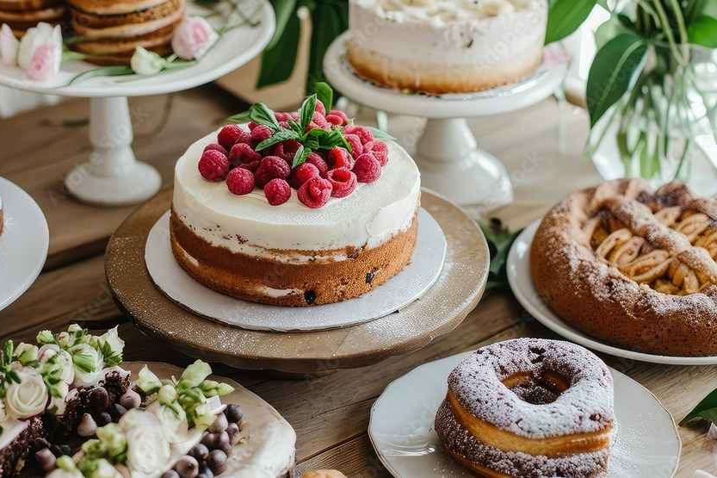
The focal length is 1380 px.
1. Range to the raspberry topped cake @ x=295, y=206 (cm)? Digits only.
105.7
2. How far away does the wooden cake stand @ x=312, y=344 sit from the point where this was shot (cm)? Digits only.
104.0
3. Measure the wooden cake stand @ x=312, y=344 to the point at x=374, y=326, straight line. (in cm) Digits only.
5.3
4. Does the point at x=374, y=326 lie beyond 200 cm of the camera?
No
